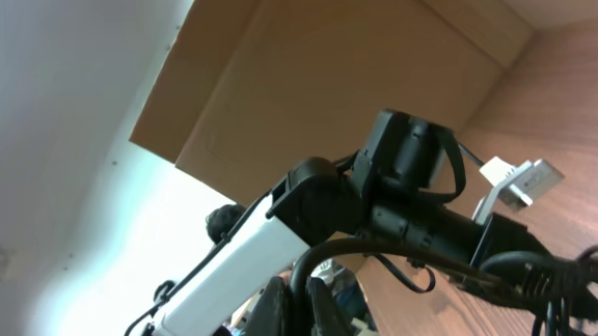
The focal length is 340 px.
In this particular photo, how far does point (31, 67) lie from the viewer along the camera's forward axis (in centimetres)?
183.7

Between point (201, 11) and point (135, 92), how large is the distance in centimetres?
144.9

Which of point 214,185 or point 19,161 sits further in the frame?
point 19,161

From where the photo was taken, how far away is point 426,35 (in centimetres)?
82.2

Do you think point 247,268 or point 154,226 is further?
point 154,226

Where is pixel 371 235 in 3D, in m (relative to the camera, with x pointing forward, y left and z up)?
(0.320, -0.069, -0.065)

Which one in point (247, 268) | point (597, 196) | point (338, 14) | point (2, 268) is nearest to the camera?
point (247, 268)

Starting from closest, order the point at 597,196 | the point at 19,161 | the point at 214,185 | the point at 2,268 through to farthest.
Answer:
the point at 597,196
the point at 214,185
the point at 19,161
the point at 2,268

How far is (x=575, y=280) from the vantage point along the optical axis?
10.38 inches

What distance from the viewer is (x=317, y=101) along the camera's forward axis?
33.35 inches

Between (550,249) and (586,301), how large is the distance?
11.55 inches

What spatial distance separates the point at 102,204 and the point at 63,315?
0.895 meters

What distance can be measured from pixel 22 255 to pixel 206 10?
2345 millimetres

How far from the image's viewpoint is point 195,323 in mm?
325

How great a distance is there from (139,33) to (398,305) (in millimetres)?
1921

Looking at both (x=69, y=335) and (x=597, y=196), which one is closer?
(x=597, y=196)

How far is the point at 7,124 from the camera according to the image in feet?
6.345

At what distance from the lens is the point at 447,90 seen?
859 millimetres

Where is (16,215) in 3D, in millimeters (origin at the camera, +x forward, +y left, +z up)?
(2112, 1795, -300)

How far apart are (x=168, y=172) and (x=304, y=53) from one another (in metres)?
1.622

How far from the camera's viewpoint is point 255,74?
2.698 feet

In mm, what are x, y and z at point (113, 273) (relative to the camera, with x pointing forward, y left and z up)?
(2299, 1276, -727)

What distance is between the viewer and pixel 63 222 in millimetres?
2177
